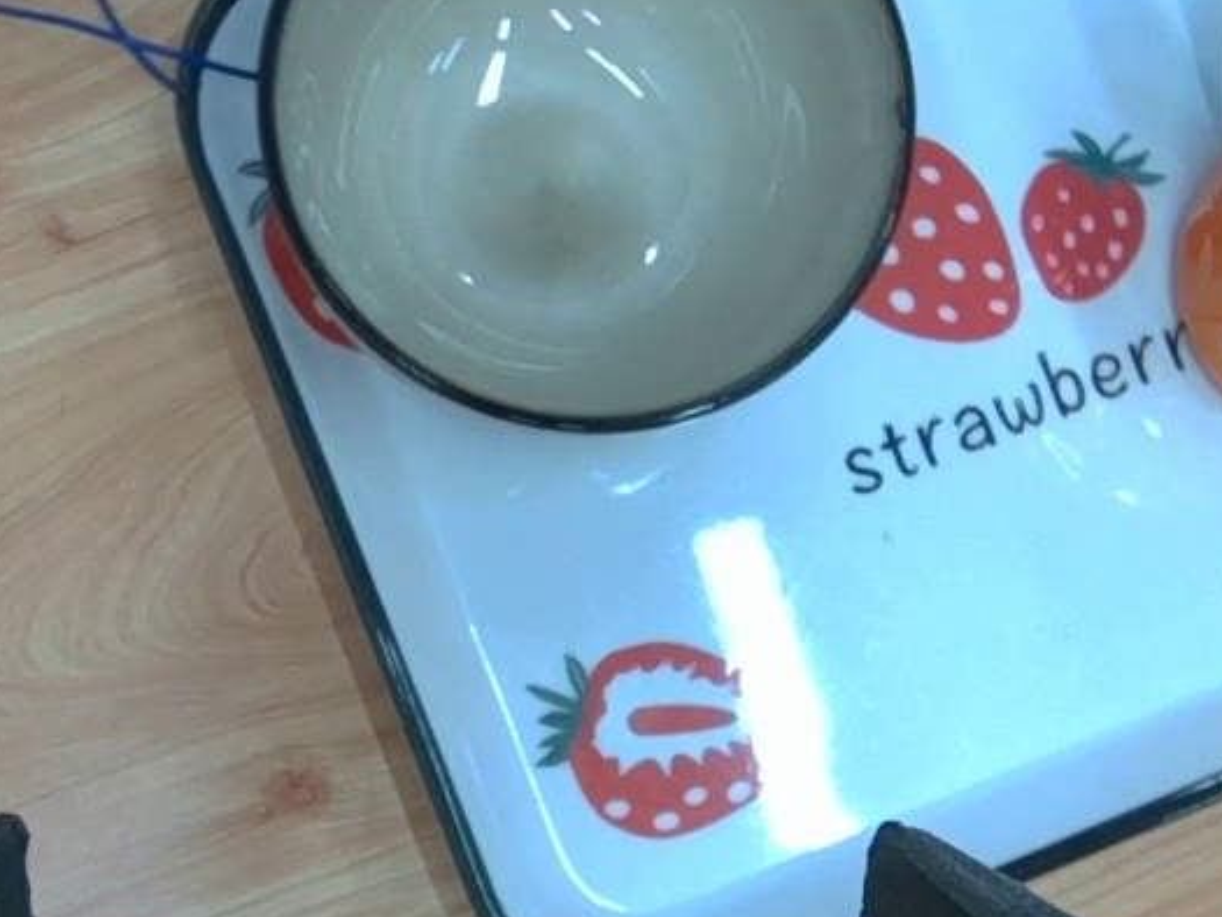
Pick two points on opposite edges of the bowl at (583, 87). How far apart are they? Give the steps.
True size ≈ 12.9 cm
Edge pixels: (261, 126), (911, 126)
Apparent size = 911 - 261 = 650 px
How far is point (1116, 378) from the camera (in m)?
0.373
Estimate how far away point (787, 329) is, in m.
0.304
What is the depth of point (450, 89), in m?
0.341
